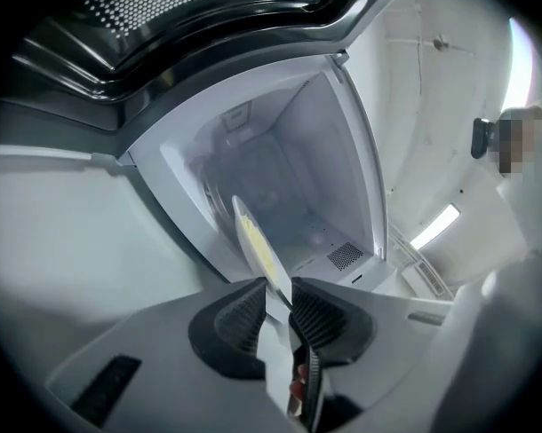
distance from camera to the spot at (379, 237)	0.19m.
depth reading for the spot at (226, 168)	0.35m.
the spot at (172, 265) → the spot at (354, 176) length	0.23m.
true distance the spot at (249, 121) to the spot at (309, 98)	0.16m.
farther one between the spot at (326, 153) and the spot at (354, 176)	The spot at (326, 153).
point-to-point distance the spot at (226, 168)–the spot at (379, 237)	0.38m.
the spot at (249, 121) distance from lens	0.25m.
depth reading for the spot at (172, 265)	0.11m.
